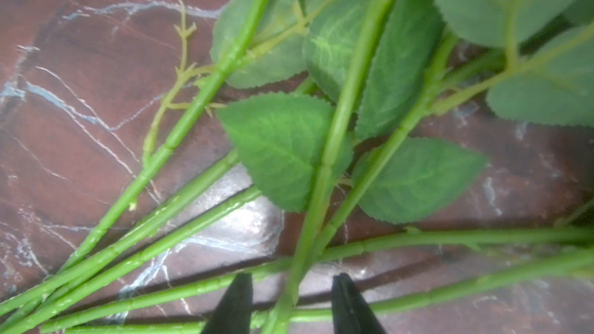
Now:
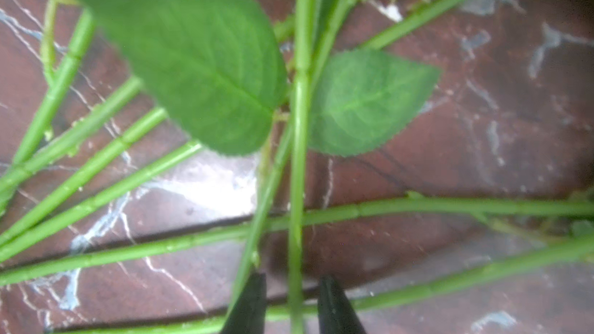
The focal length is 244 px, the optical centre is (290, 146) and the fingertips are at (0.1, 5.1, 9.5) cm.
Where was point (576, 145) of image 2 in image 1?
[566, 196]
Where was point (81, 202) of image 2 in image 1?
[130, 257]
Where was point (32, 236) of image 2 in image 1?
[88, 288]
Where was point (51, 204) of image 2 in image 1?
[104, 260]
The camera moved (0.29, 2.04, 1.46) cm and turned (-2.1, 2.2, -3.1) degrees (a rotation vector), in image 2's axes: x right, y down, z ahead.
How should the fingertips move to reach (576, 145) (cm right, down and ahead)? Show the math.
Same point in image 1: (566, 196)
Lens distortion: small, but non-square pixels can throw off triangulation
Depth by eye ≈ 8.6 cm
Right of the camera = (x − centre x) × depth / focal length = (576 − 290) × 8.6 / 244 = 10.1 cm
Down from the camera = (y − centre y) × depth / focal length = (145 − 146) × 8.6 / 244 = 0.0 cm
From the fingertips = (right, down, depth) − fingertips = (10.1, 0.0, 8.6) − (0.1, 5.1, 9.5) = (10.0, -5.1, -0.9) cm
Is that point where the fingertips would close? no
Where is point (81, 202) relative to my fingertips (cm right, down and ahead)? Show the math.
Same point in image 1: (130, 257)
Lens distortion: small, but non-square pixels can throw off triangulation
Depth by eye ≈ 10.9 cm
Right of the camera ≈ -9.3 cm
Down from the camera ≈ 2.3 cm
From the fingertips = (right, down, depth) − fingertips = (-9.3, 2.3, 10.9) − (0.1, 5.1, 9.5) = (-9.4, -2.8, 1.4) cm
Is that point where the fingertips would close? no
